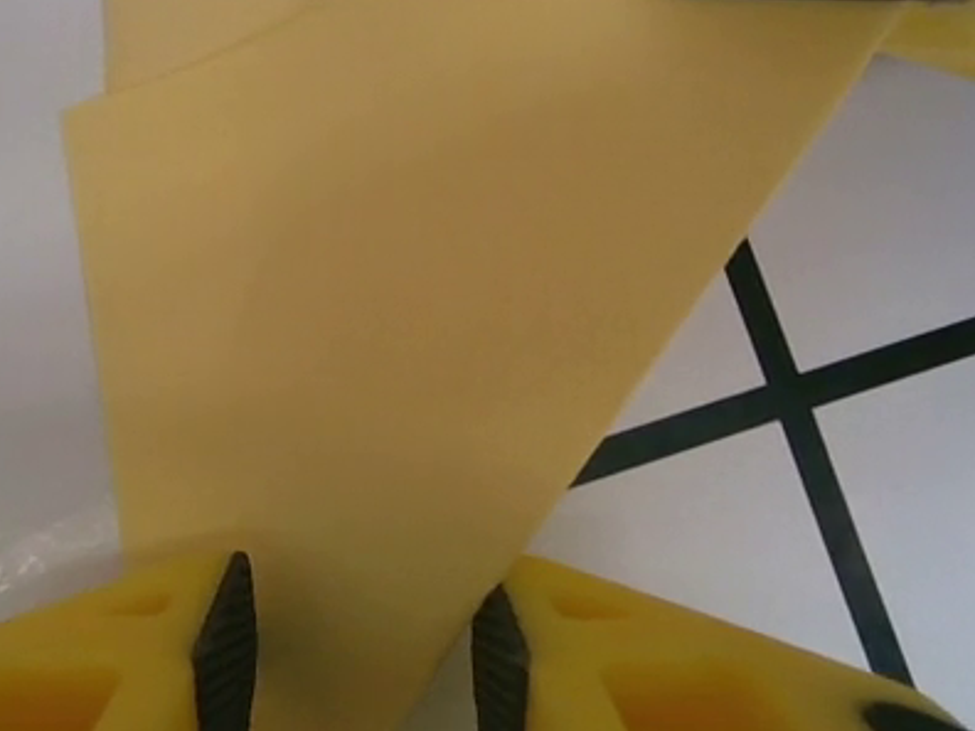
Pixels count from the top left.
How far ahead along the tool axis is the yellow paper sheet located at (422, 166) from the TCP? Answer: Still 3.1 centimeters.
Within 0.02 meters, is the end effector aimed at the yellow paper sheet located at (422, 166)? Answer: No.
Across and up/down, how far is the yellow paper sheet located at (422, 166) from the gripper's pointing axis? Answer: Go 0.6 centimeters to the right and 3.3 centimeters up.
